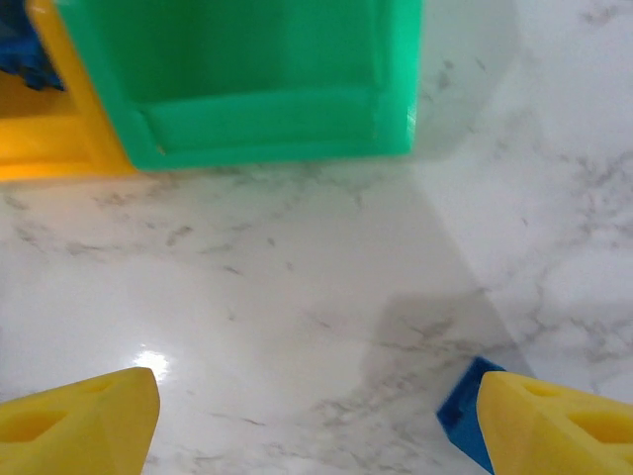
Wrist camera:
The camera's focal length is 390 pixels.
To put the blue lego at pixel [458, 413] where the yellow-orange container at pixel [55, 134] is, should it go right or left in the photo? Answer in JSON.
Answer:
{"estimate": "left"}
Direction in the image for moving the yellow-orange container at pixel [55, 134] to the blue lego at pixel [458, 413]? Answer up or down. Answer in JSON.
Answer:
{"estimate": "down"}
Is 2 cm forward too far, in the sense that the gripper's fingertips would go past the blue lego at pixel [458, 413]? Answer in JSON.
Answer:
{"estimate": false}
